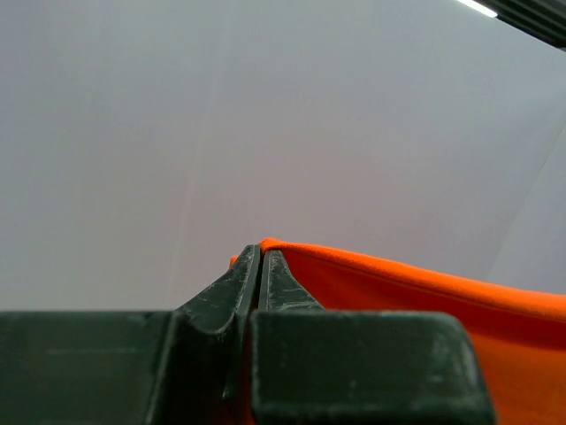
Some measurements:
- Distance of the spot at 424,258 from the lens? I need it in cm. Format: JSON
- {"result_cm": 87.3}
- What's the depth to the spot at 155,141? I need it in cm. Format: JSON
- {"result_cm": 60.5}
- How far away from the viewer does the spot at 362,395 sit? I need it in cm. Format: JSON
- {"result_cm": 2.8}
- Q: distance between the spot at 107,258 and the spot at 112,103? I need it in cm. Format: JSON
- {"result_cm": 28.3}
- What's the depth to the spot at 107,258? I need it in cm. Format: JSON
- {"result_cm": 65.2}
- Between the spot at 424,258 and the spot at 332,53, what's the distance? I need it in cm. Format: JSON
- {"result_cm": 54.2}
